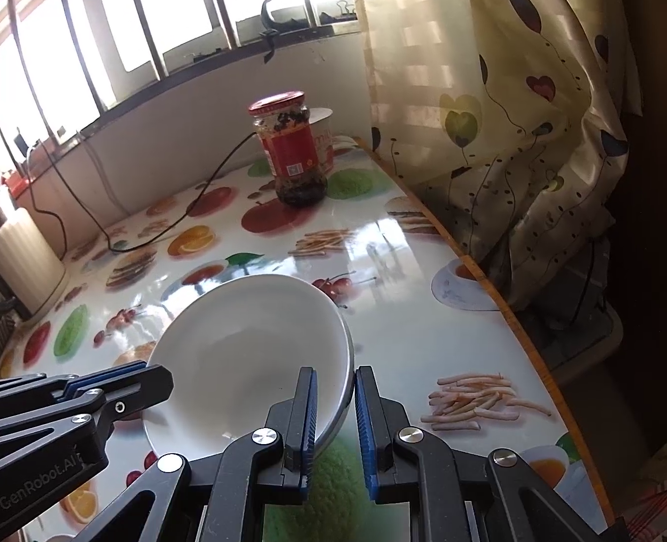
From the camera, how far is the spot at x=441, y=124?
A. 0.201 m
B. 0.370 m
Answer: B. 0.370 m
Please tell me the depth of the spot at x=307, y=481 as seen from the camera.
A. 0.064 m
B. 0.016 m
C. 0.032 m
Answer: A. 0.064 m
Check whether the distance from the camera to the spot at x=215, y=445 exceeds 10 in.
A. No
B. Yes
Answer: A. No
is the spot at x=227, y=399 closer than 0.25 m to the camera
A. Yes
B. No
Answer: A. Yes
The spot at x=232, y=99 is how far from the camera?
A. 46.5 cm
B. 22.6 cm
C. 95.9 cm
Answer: A. 46.5 cm
